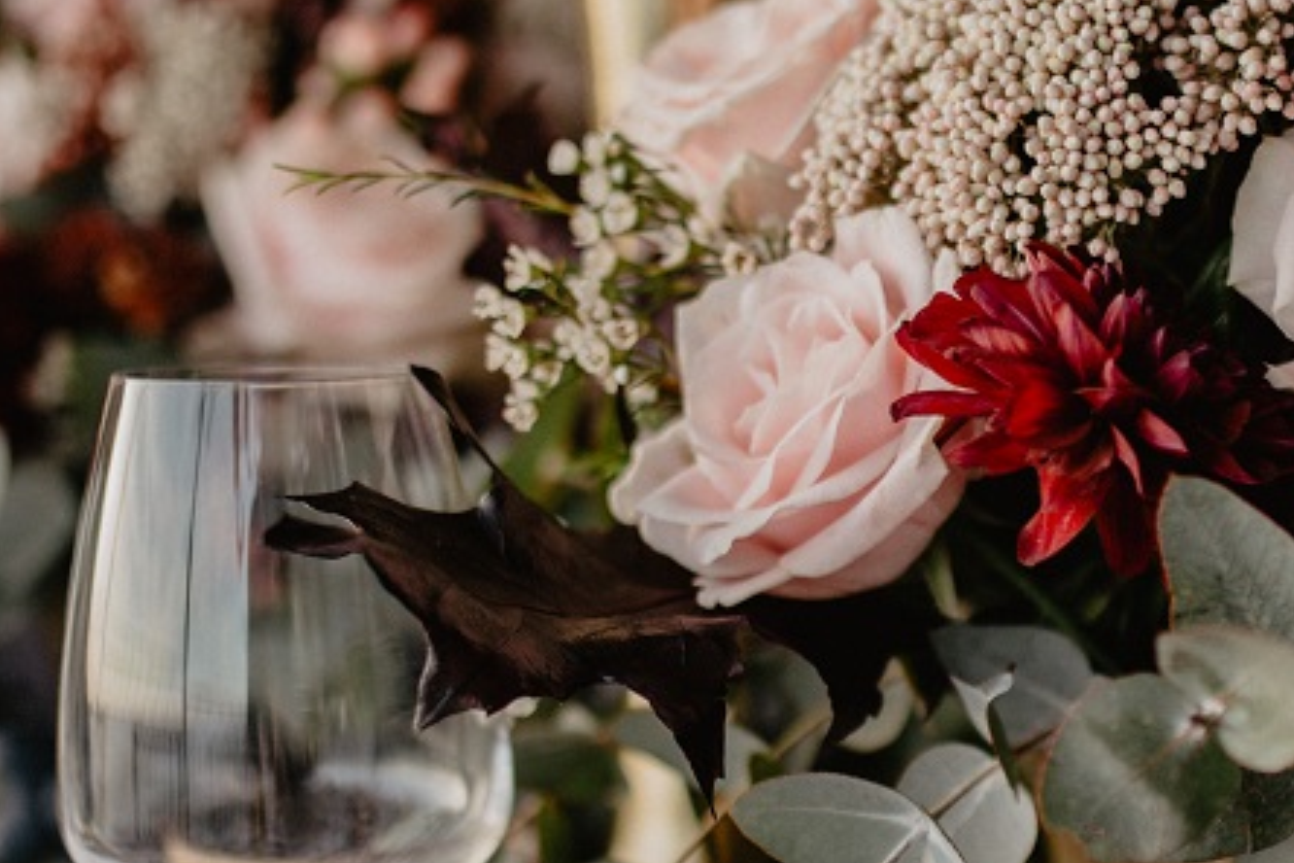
How far away does the wine glass at 275,785 sit from the point where this was shot? Round it.
=> 66 centimetres
Straight-line distance, the dark burgundy leaf at 584,610 to the wine glass at 275,785? Round it.
=> 7 centimetres
How far is the dark burgundy leaf at 584,610 from me, looking through this camera? Round it.
=> 63 centimetres
What's the camera depth reading for pixel 272,774? Round it.
=> 66 centimetres
